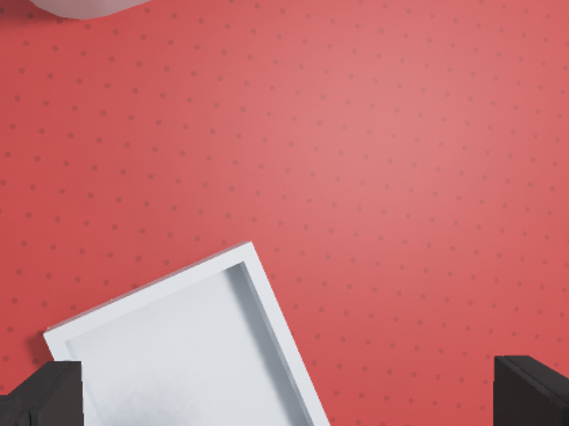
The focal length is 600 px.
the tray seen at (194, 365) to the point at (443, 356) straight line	13.1 centimetres.
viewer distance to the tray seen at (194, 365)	28.7 centimetres.
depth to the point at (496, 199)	33.4 centimetres.
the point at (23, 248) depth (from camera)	27.1 centimetres.
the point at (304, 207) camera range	30.7 centimetres.
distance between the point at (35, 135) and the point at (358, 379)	19.9 centimetres.
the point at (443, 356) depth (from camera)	32.4 centimetres.
